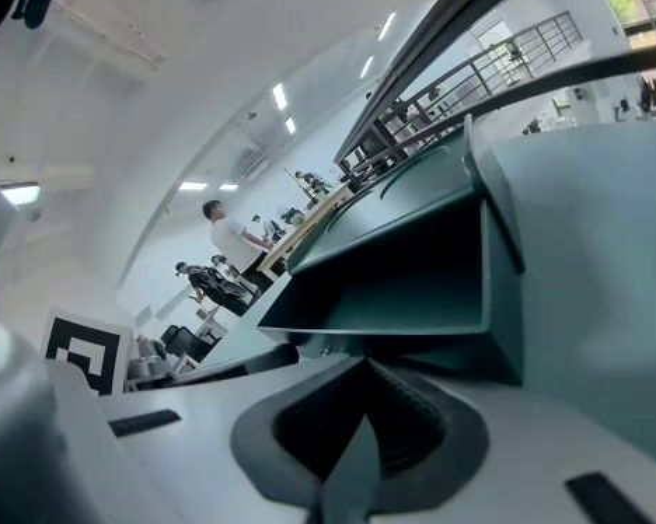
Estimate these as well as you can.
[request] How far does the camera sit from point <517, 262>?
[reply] 103mm
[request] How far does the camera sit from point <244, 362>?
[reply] 139mm
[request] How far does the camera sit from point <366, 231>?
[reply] 170mm
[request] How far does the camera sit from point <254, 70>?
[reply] 1851mm
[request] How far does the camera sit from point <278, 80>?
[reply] 1942mm
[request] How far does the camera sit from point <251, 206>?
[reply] 5342mm
